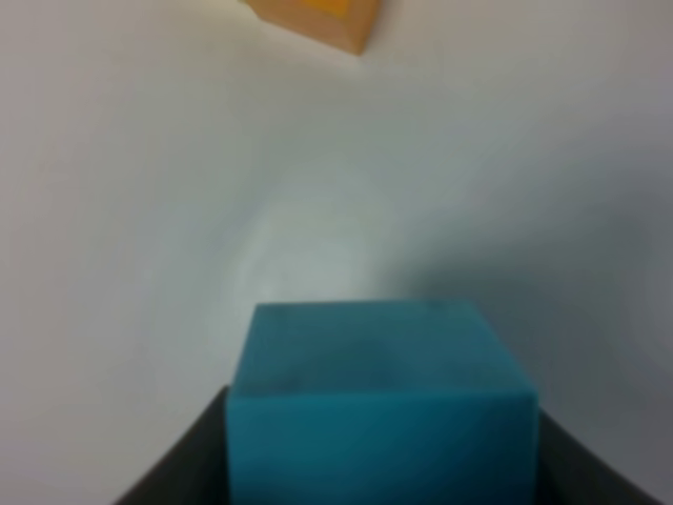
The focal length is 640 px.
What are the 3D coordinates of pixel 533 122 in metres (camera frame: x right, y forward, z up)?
(0.064, 0.212, 0.043)

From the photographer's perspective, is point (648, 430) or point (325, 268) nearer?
point (648, 430)

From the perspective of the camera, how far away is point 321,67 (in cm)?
22.9

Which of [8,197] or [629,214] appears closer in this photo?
[629,214]

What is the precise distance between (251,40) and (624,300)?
15.7 cm

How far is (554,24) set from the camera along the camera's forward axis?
8.32 inches

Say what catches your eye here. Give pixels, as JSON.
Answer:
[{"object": "blue cube", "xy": [381, 405]}]

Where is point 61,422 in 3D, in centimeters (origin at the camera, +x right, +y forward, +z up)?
(-10.4, 24.2, -6.3)

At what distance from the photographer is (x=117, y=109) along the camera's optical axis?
0.803 ft

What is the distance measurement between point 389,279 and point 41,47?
6.34 inches

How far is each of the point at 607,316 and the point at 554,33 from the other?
0.09 metres

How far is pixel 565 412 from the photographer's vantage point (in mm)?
209

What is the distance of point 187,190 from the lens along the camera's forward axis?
0.24 meters

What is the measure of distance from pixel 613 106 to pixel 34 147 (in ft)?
0.69

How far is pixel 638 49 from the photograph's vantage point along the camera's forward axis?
0.679 ft

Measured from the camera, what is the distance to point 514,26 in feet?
0.70

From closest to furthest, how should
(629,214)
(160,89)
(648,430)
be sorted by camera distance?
(648,430) < (629,214) < (160,89)

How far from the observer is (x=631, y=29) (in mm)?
207
